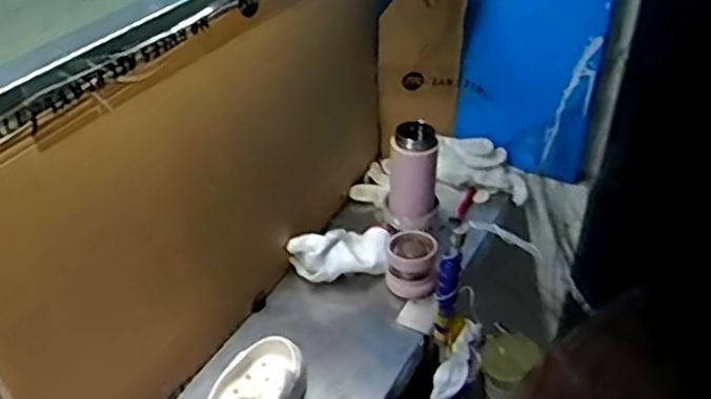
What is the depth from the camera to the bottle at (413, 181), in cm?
94.3
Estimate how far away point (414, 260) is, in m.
0.88
